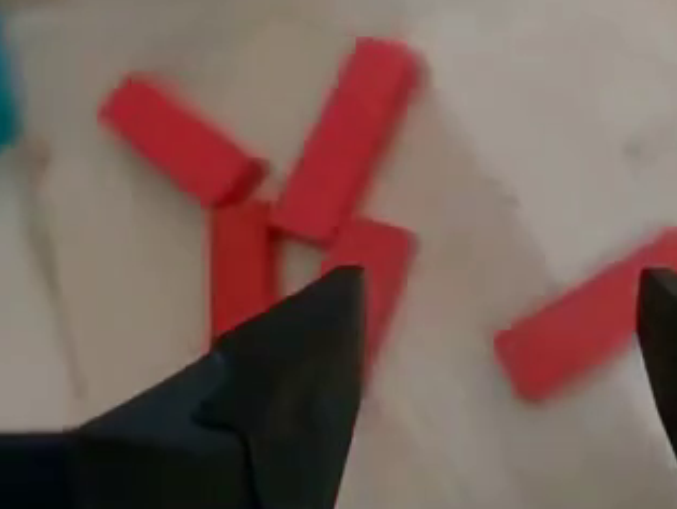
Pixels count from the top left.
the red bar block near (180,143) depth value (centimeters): 31.2
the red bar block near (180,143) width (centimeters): 2.9
